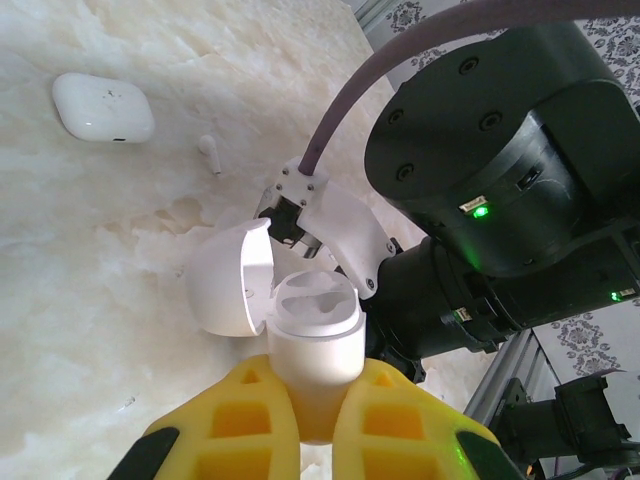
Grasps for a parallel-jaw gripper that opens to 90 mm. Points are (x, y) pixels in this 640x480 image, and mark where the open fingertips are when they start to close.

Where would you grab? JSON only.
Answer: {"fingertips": [[31, 112], [157, 116]]}

